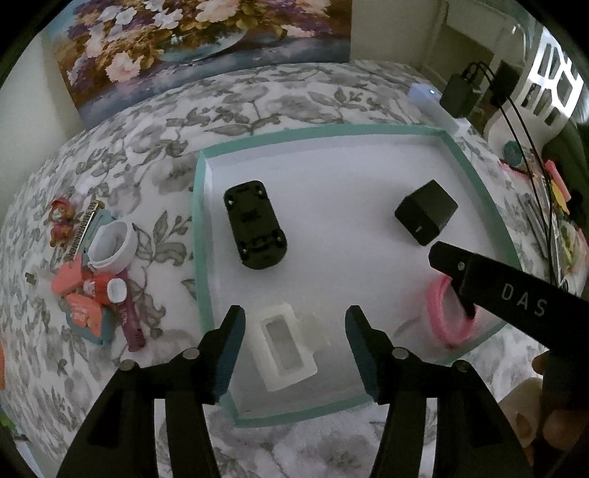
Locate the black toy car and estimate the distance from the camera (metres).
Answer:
(255,224), 0.162 metres

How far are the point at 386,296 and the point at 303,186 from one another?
4.81 inches

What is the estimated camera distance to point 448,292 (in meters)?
0.165

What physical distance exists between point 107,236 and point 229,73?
35.3cm

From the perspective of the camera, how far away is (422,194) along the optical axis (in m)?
0.167

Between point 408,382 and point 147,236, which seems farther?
point 147,236

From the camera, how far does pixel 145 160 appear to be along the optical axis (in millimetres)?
229

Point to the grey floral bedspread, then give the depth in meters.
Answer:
[155,154], 0.231 meters

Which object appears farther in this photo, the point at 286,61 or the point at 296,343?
the point at 286,61

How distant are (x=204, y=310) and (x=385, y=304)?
0.135 m

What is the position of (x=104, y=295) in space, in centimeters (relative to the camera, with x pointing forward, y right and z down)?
(13.9, -15.9, 3.7)

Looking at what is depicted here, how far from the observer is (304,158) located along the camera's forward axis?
0.710ft

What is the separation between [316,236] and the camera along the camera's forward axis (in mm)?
185

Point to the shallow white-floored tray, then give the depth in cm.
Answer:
(201, 235), 16.8 cm

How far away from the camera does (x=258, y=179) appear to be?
20.7 centimetres

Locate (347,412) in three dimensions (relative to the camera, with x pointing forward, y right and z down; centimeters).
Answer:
(13.5, 4.1, 12.0)

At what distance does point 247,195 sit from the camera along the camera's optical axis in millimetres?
170

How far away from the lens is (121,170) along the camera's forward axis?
22.5 cm

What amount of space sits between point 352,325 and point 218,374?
66mm
